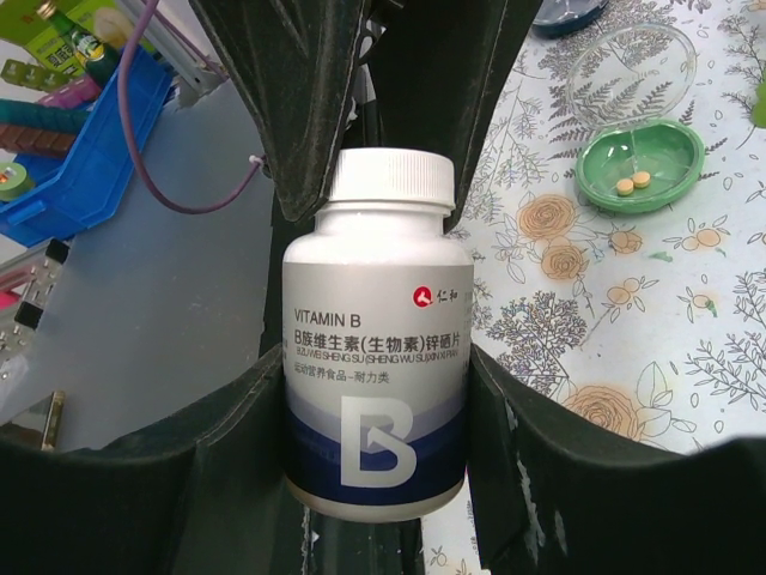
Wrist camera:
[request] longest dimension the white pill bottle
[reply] My estimate is 85 millimetres.
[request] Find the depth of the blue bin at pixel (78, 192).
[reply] 627 millimetres, roughly.
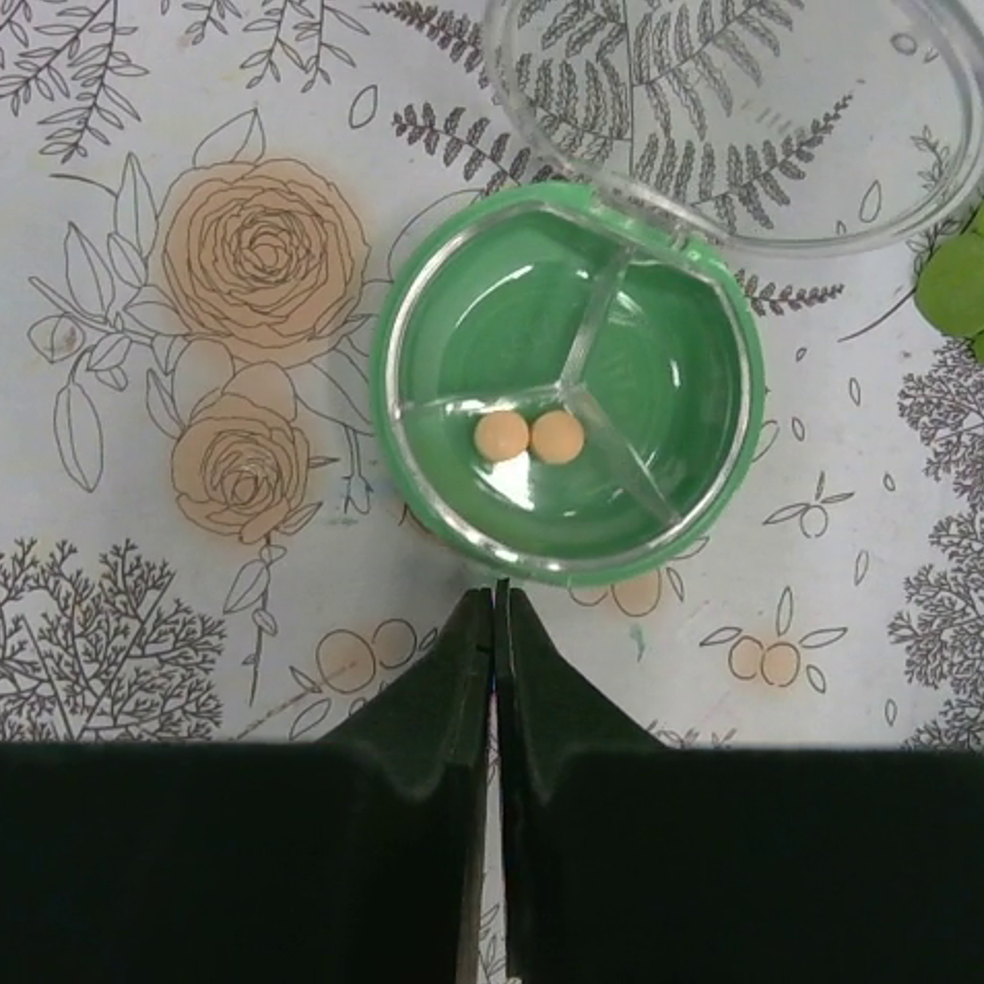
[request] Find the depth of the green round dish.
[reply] 155 millimetres, roughly.
